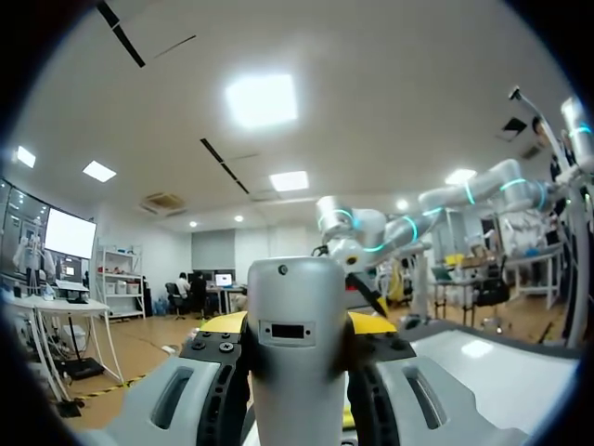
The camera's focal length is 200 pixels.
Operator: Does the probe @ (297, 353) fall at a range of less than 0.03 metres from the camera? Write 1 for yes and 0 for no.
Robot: 0
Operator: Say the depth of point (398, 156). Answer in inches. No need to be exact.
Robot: About 106 inches.
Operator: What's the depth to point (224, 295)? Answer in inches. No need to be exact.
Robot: About 175 inches.
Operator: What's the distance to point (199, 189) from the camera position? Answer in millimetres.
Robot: About 3224 millimetres.
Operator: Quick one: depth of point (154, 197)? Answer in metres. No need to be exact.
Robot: About 3.15 metres.
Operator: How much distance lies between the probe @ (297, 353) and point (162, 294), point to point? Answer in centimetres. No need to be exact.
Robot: About 552 centimetres.
